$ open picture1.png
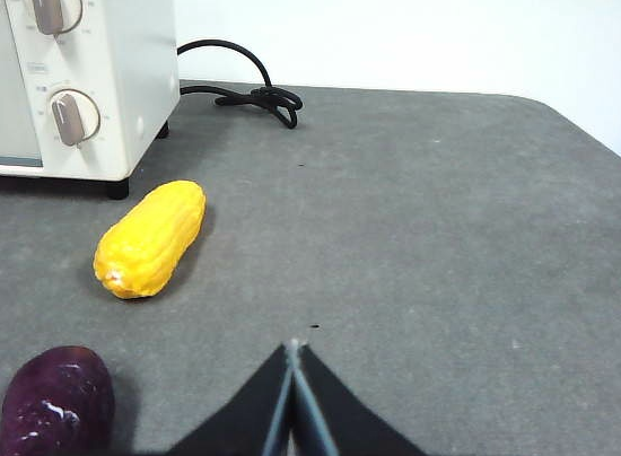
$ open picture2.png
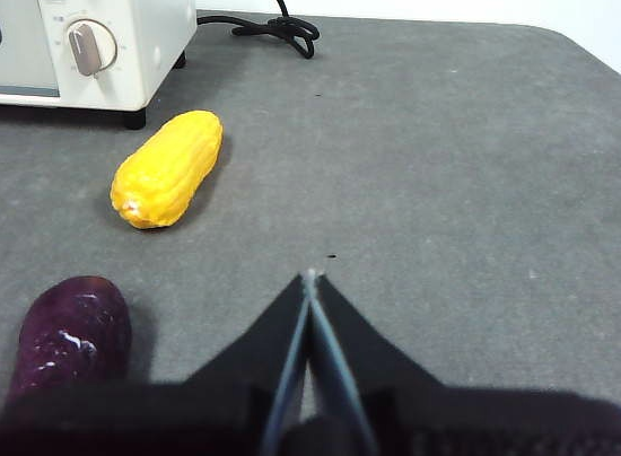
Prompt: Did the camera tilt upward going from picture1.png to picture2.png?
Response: no

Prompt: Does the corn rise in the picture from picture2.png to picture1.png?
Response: no

